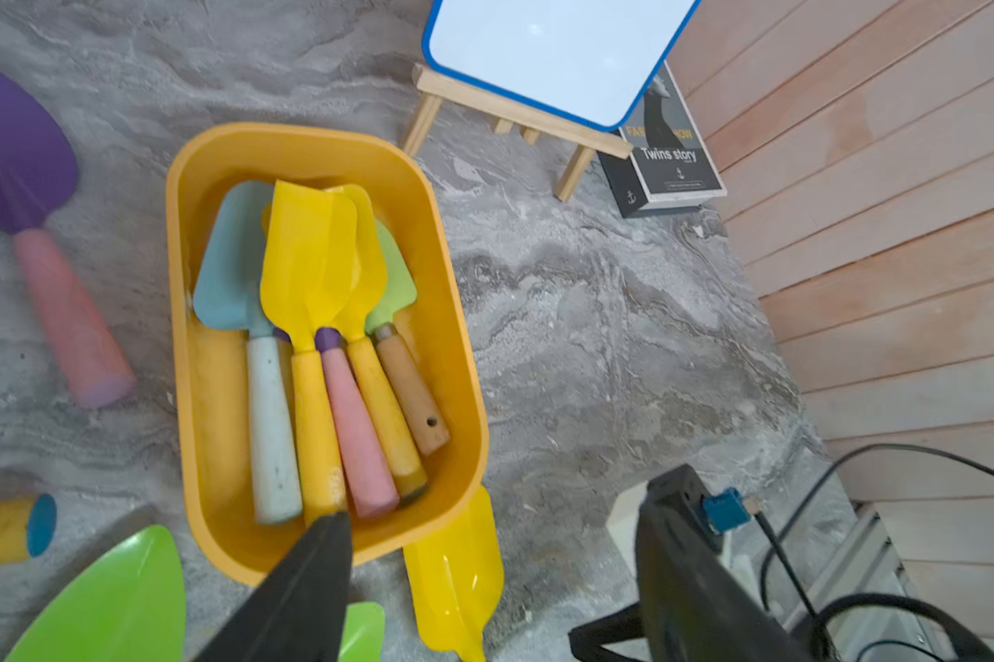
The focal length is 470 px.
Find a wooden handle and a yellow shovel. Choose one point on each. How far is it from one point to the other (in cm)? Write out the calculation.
Wooden handle: at (429, 428), depth ≈ 31.0 cm
Yellow shovel: at (457, 579), depth ≈ 30.5 cm
Offset across the image ≈ 9.2 cm
Depth offset = 31.0 - 30.5 = 0.5 cm
Distance = √(offset across the image² + depth offset²) = √(9.2² + 0.5²) = 9.2 cm
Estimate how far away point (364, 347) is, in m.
0.32
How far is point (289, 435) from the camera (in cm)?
28.1
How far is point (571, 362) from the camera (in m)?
0.43
